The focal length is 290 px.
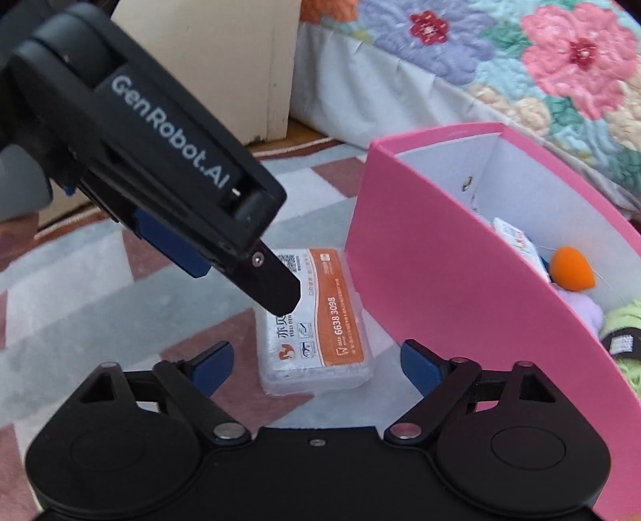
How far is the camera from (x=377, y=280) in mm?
180

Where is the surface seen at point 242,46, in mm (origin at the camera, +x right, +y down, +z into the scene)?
(-78, -240, 235)

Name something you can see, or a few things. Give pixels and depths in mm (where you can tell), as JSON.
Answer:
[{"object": "floral quilt", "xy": [561, 60]}, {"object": "pink box", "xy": [421, 273], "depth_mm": 146}, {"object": "packet", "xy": [321, 321], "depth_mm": 160}]

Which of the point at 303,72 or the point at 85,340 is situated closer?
the point at 85,340

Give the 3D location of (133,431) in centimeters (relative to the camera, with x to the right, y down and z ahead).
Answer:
(-4.0, 3.4, 4.9)

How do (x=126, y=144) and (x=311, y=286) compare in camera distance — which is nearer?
(x=126, y=144)

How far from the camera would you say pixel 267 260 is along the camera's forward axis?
0.366 ft

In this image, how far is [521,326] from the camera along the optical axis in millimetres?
104

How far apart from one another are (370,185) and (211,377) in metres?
0.12

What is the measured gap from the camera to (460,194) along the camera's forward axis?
273 mm

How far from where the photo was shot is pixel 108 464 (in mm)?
38

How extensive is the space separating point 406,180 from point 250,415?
0.484 feet

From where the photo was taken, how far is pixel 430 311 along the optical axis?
0.15 m

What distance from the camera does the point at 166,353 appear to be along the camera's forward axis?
16.7cm

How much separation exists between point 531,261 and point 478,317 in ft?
0.39

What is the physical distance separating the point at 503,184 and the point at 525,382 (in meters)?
0.26

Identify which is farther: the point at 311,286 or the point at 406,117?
the point at 406,117

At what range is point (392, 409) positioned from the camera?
0.16m
